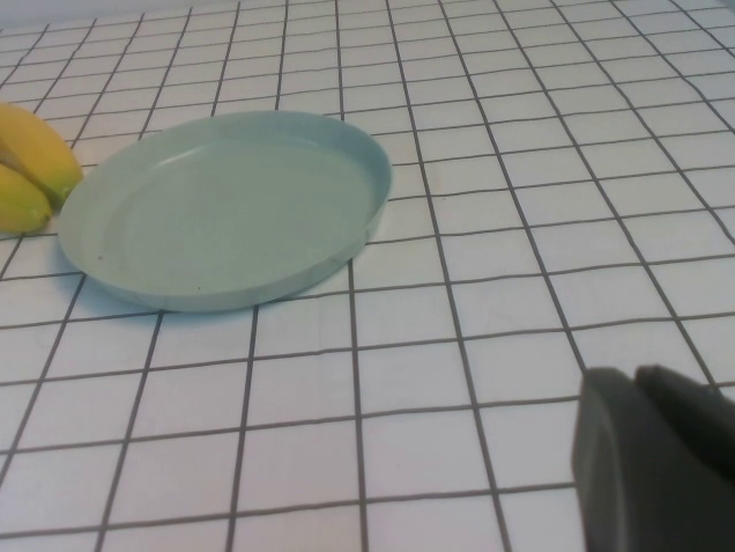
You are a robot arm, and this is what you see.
* **the blue-green plate located at (224, 207) distance from pixel (153, 46):** 34.5 cm
* **depth reading for the blue-green plate located at (224, 207):** 44.4 cm
* **more distant of pixel (99, 347) / pixel (725, 39):** Pixel (725, 39)
* **pixel (153, 46) minus pixel (380, 538) depth:** 44.9 cm
* **nearer item, pixel (36, 169) vs pixel (730, 380):** Pixel (730, 380)
